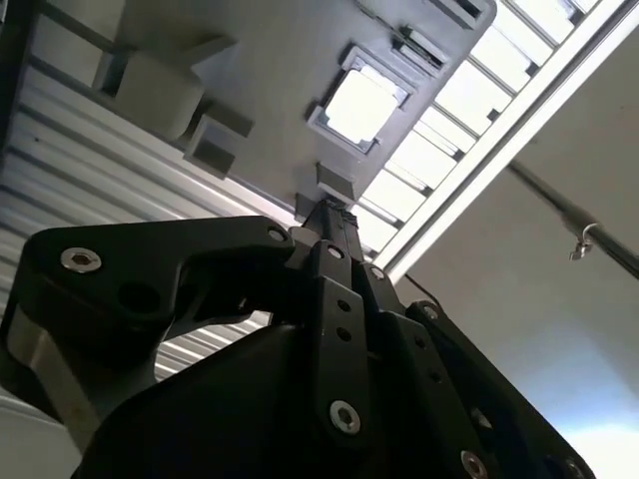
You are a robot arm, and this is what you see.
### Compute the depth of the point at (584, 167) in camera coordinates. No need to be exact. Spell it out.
One thousand two hundred twenty-two millimetres

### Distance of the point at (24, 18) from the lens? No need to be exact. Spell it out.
Two hundred sixty-two millimetres

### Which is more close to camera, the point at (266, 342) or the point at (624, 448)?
The point at (266, 342)

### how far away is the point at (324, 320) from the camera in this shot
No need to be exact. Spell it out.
Eighty-three millimetres

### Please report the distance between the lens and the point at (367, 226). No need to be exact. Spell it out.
Three hundred sixty-five millimetres

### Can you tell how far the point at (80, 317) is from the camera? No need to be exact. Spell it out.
Sixty-five millimetres

